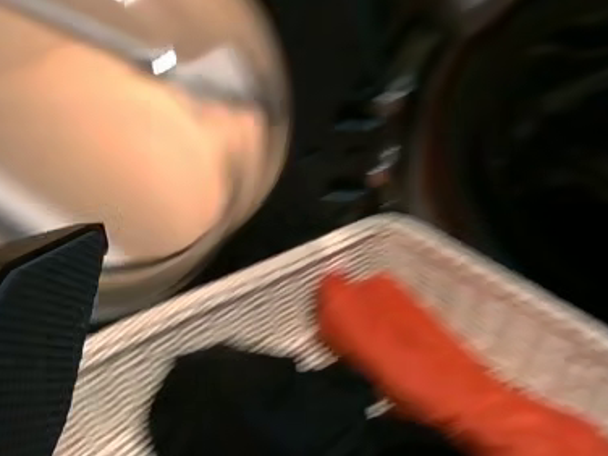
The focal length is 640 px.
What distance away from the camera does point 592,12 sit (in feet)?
1.211

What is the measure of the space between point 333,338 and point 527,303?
153mm

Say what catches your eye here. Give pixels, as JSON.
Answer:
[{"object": "glass porthole door", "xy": [29, 97]}]

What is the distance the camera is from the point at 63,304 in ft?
0.309

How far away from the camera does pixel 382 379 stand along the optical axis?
42.1cm

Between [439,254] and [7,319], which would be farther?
[439,254]

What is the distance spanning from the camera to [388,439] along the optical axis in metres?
0.340

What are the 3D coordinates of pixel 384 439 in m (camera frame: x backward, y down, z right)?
(-0.339, 0.110, 0.042)

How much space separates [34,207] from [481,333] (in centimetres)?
33.3

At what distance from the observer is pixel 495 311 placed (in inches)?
19.22

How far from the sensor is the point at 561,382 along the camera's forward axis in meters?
0.462

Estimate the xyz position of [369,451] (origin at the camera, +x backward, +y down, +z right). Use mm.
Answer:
(-326, 112, 33)

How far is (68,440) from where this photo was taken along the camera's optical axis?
344mm

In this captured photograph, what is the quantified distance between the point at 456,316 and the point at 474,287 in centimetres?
2.7

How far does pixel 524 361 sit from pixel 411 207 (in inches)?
5.65

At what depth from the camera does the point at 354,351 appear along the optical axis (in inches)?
17.01
